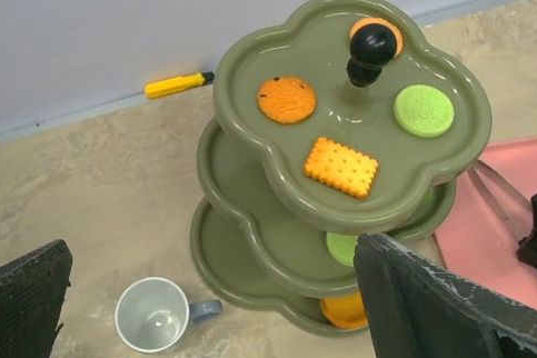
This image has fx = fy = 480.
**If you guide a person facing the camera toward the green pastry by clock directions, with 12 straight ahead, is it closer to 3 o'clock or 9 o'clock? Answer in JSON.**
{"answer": "9 o'clock"}

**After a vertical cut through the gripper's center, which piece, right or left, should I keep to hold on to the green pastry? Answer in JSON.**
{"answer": "right"}

